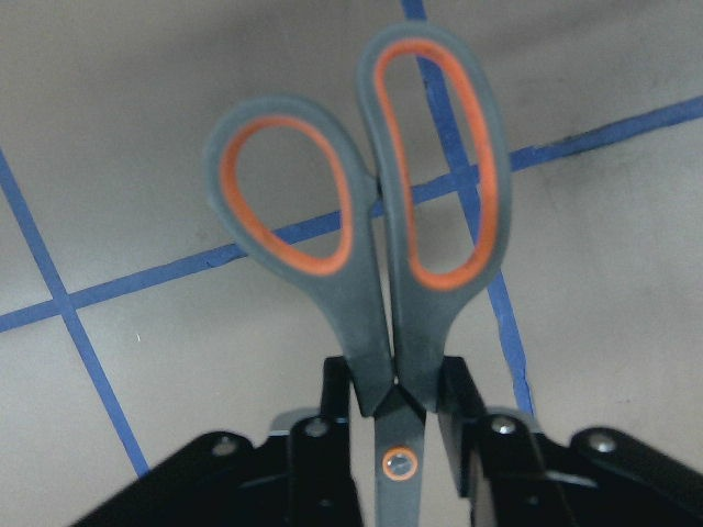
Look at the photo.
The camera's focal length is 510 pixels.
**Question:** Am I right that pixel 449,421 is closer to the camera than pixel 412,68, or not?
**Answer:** Yes.

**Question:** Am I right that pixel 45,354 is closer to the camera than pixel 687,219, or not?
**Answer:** No.

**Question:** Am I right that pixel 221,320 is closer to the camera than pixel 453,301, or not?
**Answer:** No.

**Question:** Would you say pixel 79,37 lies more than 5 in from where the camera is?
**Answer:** Yes.

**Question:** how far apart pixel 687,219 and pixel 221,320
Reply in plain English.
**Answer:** Straight line: 9.8 in.

